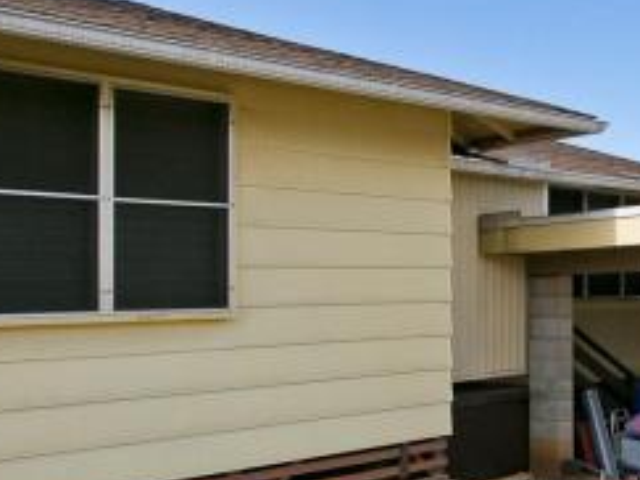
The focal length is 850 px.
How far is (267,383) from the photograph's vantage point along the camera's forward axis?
248 inches

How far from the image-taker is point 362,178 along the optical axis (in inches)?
268

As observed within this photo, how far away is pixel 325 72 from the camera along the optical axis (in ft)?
20.1

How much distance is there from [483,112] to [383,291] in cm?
171

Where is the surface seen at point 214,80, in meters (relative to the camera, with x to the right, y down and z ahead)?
(-0.64, -1.06, 6.13)

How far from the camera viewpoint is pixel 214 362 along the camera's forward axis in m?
6.08

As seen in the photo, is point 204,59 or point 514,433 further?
point 514,433

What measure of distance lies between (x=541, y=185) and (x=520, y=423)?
9.79 feet

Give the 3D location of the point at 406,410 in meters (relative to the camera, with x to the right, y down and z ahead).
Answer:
(0.73, 1.41, 7.00)

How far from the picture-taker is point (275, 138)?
20.9 feet

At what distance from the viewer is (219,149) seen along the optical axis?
6.15 meters

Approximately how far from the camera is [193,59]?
18.2 ft

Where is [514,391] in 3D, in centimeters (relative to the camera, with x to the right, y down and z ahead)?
(226, 177, 959)

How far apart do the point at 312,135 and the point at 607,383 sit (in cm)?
681

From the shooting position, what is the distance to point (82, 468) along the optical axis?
5.64 metres

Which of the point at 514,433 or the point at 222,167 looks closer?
the point at 222,167

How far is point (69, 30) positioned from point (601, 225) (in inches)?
202

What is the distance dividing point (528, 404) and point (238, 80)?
214 inches

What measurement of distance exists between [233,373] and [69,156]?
1.72 metres

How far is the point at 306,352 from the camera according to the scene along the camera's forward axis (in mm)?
6470

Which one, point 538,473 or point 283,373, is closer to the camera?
point 283,373
